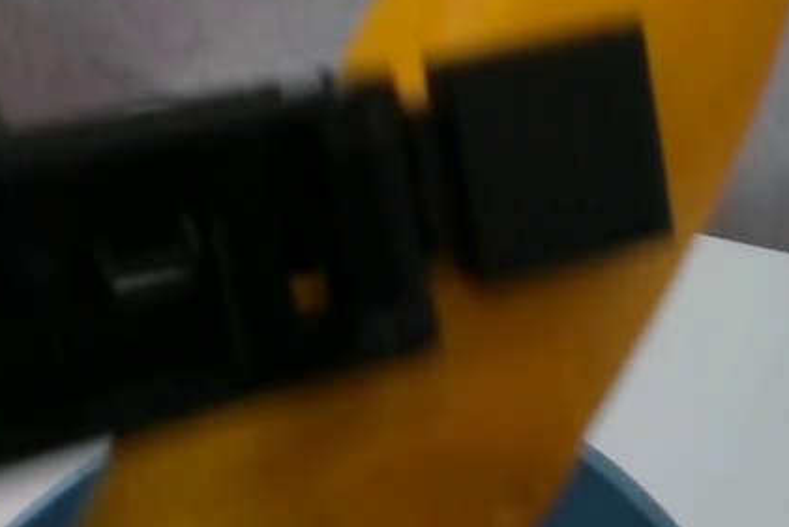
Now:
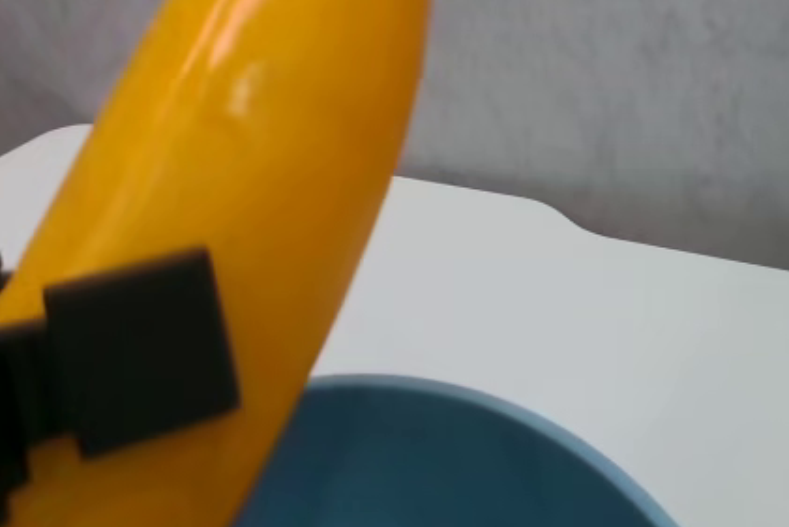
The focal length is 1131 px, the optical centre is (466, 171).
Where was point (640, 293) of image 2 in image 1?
[732, 293]
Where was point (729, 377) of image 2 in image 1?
out of view
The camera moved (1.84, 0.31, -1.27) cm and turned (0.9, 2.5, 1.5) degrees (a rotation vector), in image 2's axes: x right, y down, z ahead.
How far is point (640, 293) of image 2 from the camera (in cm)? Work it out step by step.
Same point in image 1: (732, 293)
Lens distortion: small
Corrected for the turn = (732, 293) rotated by (-0.9, -2.5, -1.5) degrees = (684, 303)
Shift in x = 684 − 640 = 44 px
Pixels from centre = 684 − 466 = 218 px
Depth = (focal length × move right − pixels from centre × move ahead) ÷ shift = (1131 × 1.84 − 218 × (-1.27)) ÷ 44 = (2081.04 − (-276.86)) ÷ 44 = 2357.9 ÷ 44 = 53.6 cm
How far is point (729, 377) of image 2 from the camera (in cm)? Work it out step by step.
Same point in image 1: out of view, so can't triangulate
Depth by eye ≈ 48.0 cm
